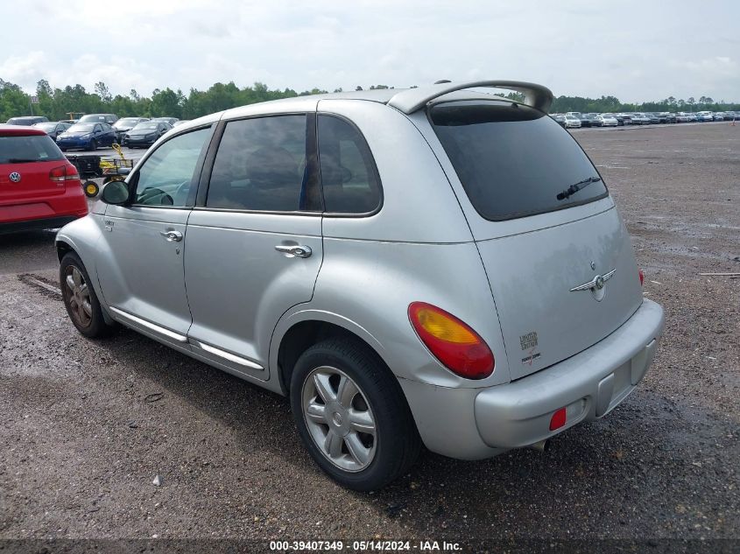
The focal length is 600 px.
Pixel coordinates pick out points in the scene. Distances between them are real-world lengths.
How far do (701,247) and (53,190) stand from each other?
8.49m

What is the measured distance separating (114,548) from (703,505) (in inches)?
103

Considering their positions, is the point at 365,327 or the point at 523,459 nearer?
the point at 365,327

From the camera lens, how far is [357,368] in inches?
102

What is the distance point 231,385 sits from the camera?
160 inches

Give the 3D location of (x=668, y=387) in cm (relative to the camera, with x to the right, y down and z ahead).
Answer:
(191, 71, 382)

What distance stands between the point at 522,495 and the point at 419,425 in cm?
74

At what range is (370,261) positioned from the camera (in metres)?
2.57

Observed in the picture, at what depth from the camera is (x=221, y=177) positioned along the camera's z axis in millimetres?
3438

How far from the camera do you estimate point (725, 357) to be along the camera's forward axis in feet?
13.9

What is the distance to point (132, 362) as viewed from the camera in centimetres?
445

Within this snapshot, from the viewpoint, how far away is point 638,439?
324 centimetres

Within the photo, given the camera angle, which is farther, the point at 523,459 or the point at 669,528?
the point at 523,459

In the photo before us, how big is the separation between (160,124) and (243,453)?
111ft

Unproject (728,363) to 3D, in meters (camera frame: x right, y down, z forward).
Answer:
(2.48, 0.60, 4.12)

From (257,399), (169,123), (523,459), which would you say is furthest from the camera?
(169,123)

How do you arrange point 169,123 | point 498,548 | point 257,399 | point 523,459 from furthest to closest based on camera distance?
point 169,123, point 257,399, point 523,459, point 498,548

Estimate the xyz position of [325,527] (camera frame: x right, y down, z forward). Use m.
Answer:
(-0.20, 1.11, 2.65)

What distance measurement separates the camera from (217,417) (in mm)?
3646

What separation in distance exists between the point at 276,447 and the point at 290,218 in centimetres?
129

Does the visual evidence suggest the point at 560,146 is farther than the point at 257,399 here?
No

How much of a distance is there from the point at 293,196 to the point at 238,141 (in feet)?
2.15

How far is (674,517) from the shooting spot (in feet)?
8.60
